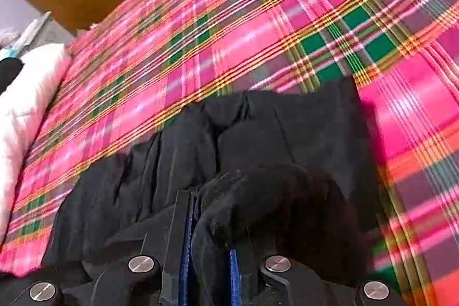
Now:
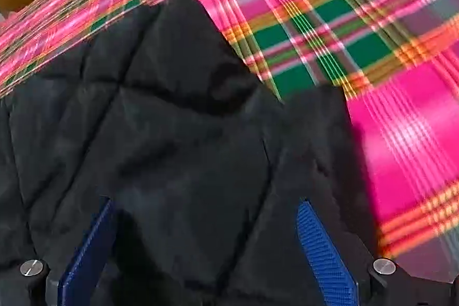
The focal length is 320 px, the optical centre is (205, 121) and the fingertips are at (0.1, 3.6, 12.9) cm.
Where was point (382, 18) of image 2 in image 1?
[390, 21]
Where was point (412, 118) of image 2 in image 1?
[407, 93]
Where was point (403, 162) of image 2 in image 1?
[400, 122]
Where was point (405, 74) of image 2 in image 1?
[404, 62]
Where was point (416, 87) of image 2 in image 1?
[411, 71]
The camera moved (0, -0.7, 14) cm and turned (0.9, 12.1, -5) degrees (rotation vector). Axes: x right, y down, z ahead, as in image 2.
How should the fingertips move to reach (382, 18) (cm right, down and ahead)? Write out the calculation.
Match in image 1: (390, 21)
Lens distortion: too large to triangulate
Depth ≈ 27.4 cm
Right of the camera ≈ 17.8 cm
Down from the camera ≈ -10.3 cm
From the fingertips = (right, down, depth) - fingertips = (17.8, -10.3, 27.4) - (0.1, 3.6, 12.9) = (17.7, -13.9, 14.5) cm
Would closing now pinch that exact spot? no
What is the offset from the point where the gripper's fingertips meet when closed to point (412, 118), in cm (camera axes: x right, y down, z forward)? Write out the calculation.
Match in image 1: (407, 93)
Lens distortion: too large to triangulate
Depth ≈ 21.0 cm
Right of the camera ≈ 16.0 cm
Down from the camera ≈ -0.2 cm
From the fingertips = (right, down, depth) - fingertips = (16.0, -0.2, 21.0) - (0.1, 3.6, 12.9) = (15.9, -3.8, 8.1) cm
Would closing now pinch that exact spot? no
